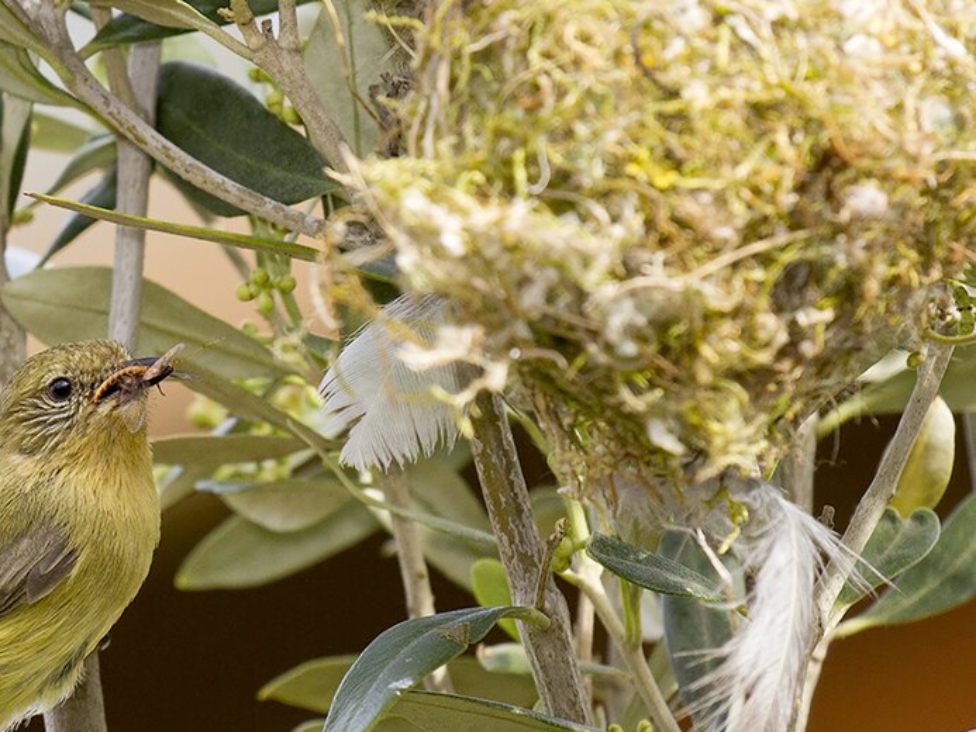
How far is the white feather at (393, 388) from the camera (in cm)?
390.6
